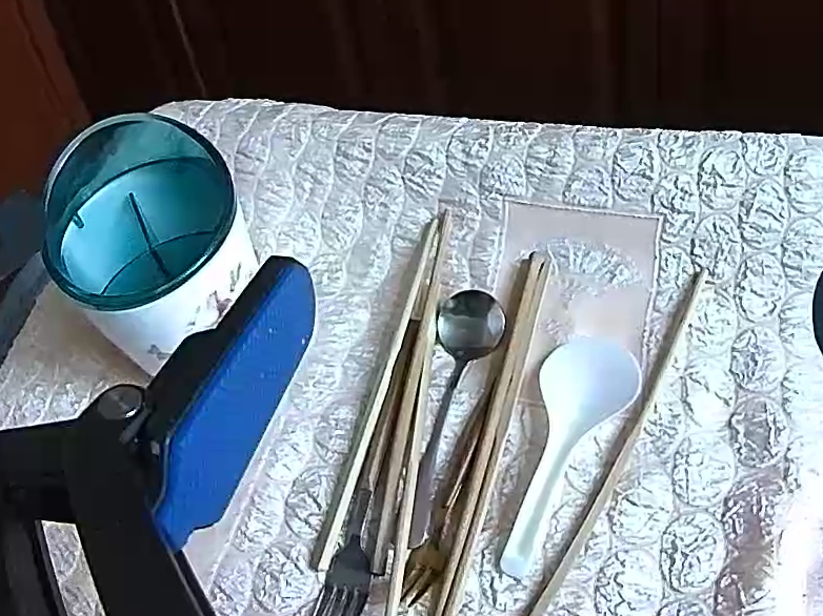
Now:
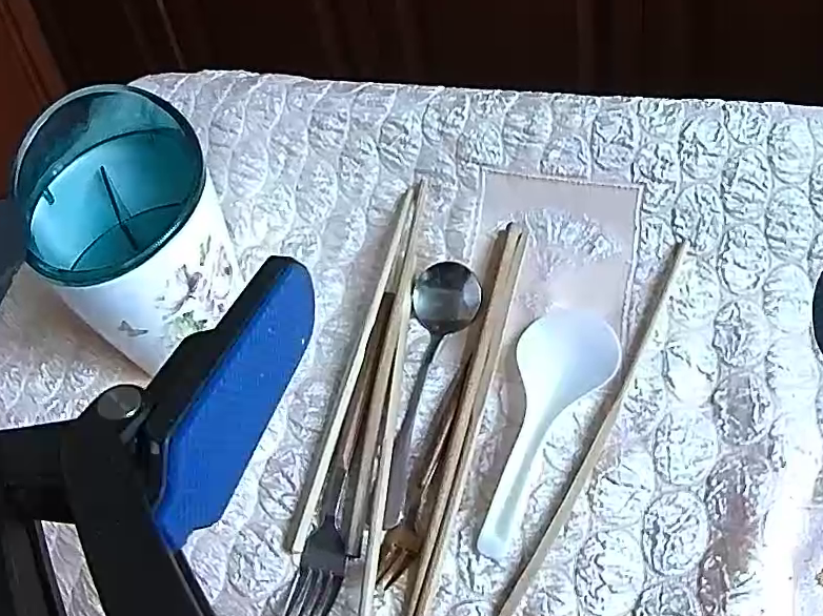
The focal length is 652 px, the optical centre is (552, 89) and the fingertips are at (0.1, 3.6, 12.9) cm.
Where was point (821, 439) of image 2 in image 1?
out of view
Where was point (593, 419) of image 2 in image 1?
[614, 443]
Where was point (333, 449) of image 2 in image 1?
[359, 470]
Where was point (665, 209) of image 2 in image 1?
[684, 239]
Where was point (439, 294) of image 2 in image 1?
[463, 322]
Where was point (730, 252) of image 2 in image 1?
[748, 281]
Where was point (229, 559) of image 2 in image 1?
[255, 576]
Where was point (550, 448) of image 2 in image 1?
[572, 470]
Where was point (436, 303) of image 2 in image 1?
[460, 330]
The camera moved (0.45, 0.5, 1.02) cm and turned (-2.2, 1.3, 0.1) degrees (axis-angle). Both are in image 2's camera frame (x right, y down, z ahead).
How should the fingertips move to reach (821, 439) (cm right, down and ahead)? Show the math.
Match in image 1: out of view, so can't triangulate
Depth ≈ 27.2 cm
Right of the camera ≈ 13.5 cm
Down from the camera ≈ 17.6 cm
From the fingertips = (right, down, depth) - fingertips = (13.5, 17.6, 27.2) - (0.1, 3.6, 12.9) = (13.4, 14.0, 14.3) cm
Would closing now pinch that exact spot? no
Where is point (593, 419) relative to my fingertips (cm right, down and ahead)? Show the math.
Match in image 1: (614, 443)
Lens distortion: too large to triangulate
Depth ≈ 29.8 cm
Right of the camera ≈ 2.0 cm
Down from the camera ≈ 16.7 cm
From the fingertips = (right, down, depth) - fingertips = (2.0, 16.7, 29.8) - (0.1, 3.6, 12.9) = (1.9, 13.1, 16.9) cm
Would closing now pinch that exact spot? no
